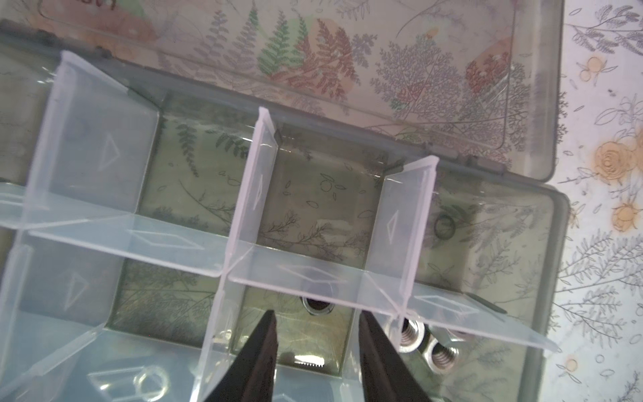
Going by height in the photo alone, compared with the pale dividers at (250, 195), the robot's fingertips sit lower.
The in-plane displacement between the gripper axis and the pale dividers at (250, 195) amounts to 29 mm left and 46 mm up.
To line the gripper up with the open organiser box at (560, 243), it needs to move 115 mm right.
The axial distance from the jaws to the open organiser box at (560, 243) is 26 mm.
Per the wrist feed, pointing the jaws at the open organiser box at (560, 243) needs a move up.
